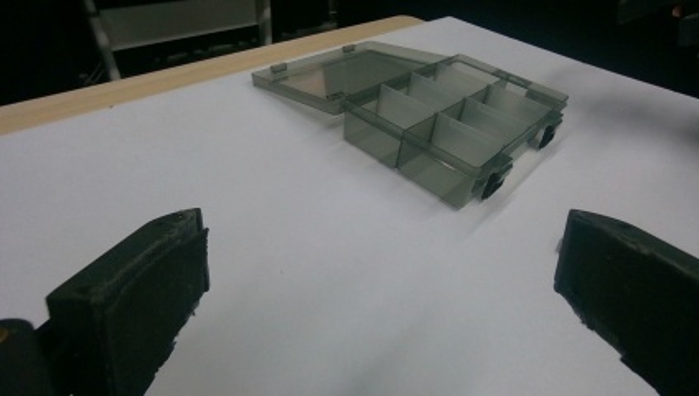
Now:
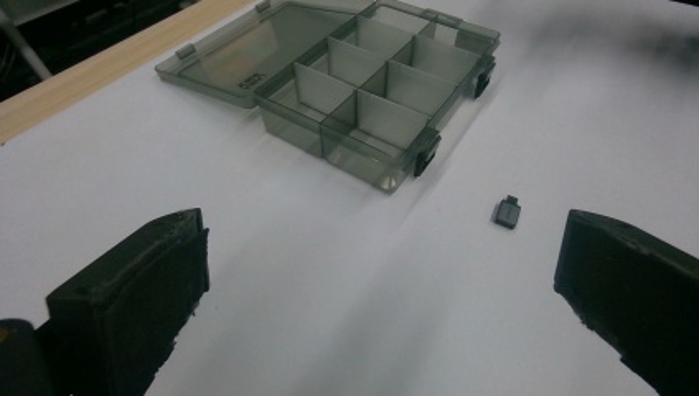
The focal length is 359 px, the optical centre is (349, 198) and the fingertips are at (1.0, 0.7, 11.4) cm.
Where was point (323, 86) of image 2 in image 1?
[405, 108]
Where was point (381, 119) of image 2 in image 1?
[456, 143]
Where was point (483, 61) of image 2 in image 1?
[553, 115]
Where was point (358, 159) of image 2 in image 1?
[434, 169]
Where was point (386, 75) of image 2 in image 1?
[461, 110]
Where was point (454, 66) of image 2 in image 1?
[524, 115]
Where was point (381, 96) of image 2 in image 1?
[460, 122]
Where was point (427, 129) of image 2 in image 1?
[501, 155]
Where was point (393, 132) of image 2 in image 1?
[465, 155]
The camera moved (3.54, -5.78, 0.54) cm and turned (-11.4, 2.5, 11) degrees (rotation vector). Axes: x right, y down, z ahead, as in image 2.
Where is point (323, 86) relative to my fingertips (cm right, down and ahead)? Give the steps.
In image 1: (405, 108)
Lens distortion: small
Without the rotation = (405, 108) rotated by (11.4, -2.5, -11) degrees = (366, 20)
Disparity in y = 20 − 86 = -66 px
Pixels from centre = 20 − 198 = -178 px
Depth = (focal length × move down − pixels from centre × move ahead) / disparity = (359 × (-5.78) − (-178) × 0.54) / (-66) = (-2075.02 − (-96.12)) / (-66) = -1978.9 / (-66) = 30.0 cm
Right of the camera = (x − centre x) × depth / focal length = (323 − 349) × 30.0 / 359 = -2.2 cm
Down from the camera = (y − centre y) × depth / focal length = (86 − 198) × 30.0 / 359 = -9.4 cm
Offset = (right, down, depth) − fingertips = (-2.2, -9.4, 30.0) − (1.0, 0.7, 11.4) = (-3.2, -10.1, 18.6) cm
Would closing now pinch that exact spot? no
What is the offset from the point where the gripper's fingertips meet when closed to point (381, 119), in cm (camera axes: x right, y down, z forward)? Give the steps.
In image 1: (456, 143)
Lens distortion: small
Without the rotation = (456, 143) rotated by (11.4, -2.5, -11) degrees = (425, 49)
Disparity in y = 49 − 119 = -70 px
Pixels from centre = 49 − 198 = -149 px
Depth = (focal length × move down − pixels from centre × move ahead) / disparity = (359 × (-5.78) − (-149) × 0.54) / (-70) = (-2075.02 − (-80.46)) / (-70) = -1994.56 / (-70) = 28.5 cm
Right of the camera = (x − centre x) × depth / focal length = (381 − 349) × 28.5 / 359 = 2.5 cm
Down from the camera = (y − centre y) × depth / focal length = (119 − 198) × 28.5 / 359 = -6.3 cm
Offset = (right, down, depth) − fingertips = (2.5, -6.3, 28.5) − (1.0, 0.7, 11.4) = (1.5, -7.0, 17.1) cm
Would closing now pinch that exact spot? no
